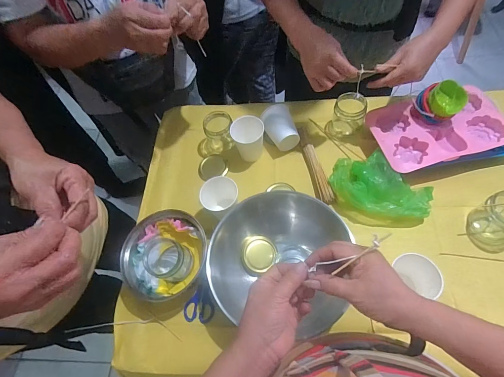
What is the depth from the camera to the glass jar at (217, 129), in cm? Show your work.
Edges: (217, 111), (217, 153)
Actual span across the view ≈ 10.1 cm
Span in the image = 153 − 111 = 42 px
Focal length ≈ 290 px
Depth = focal length × actual span ÷ span in the image = 290 × 10.1 ÷ 42 = 69.7 cm
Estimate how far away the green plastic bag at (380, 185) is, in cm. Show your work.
Edges: (337, 159), (426, 217)
Actual span across the view ≈ 21.4 cm
Span in the image = √((426 − 337)² + (217 − 159)²) = 106 px
Depth = focal length × actual span ÷ span in the image = 290 × 21.4 ÷ 106 = 58.5 cm
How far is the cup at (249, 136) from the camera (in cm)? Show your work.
Edges: (247, 115), (247, 162)
Actual span across the view ≈ 10.7 cm
Span in the image = 162 − 115 = 47 px
Depth = focal length × actual span ÷ span in the image = 290 × 10.7 ÷ 47 = 66.0 cm
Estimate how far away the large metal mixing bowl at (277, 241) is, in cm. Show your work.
Edges: (296, 191), (296, 340)
Actual span across the view ≈ 26.6 cm
Span in the image = 340 − 191 = 149 px
Depth = focal length × actual span ÷ span in the image = 290 × 26.6 ÷ 149 = 51.8 cm
